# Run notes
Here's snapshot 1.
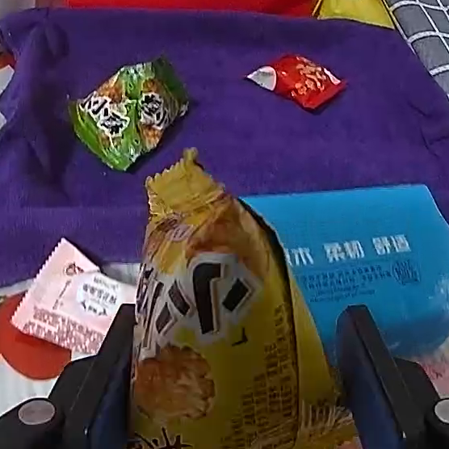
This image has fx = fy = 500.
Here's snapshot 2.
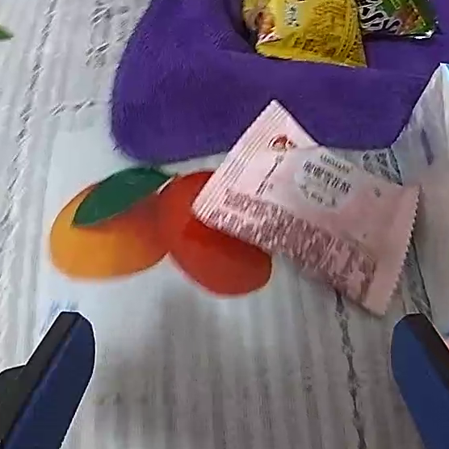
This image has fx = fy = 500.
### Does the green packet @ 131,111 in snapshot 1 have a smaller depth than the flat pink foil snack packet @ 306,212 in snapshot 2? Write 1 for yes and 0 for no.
0

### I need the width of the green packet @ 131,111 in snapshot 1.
7.5 centimeters.

